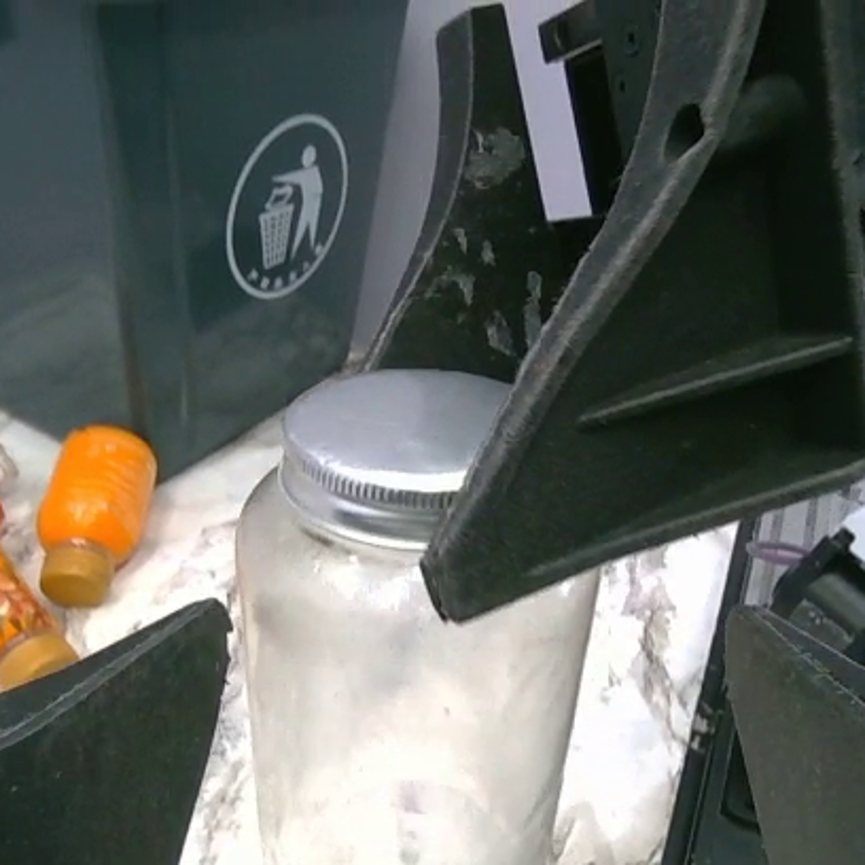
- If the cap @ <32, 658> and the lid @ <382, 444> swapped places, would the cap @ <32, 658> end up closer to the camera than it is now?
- yes
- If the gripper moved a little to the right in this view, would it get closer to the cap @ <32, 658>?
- no
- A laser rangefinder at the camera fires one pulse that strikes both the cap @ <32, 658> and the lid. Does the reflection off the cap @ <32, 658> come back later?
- yes
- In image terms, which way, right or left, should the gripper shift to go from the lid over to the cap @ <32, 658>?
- left
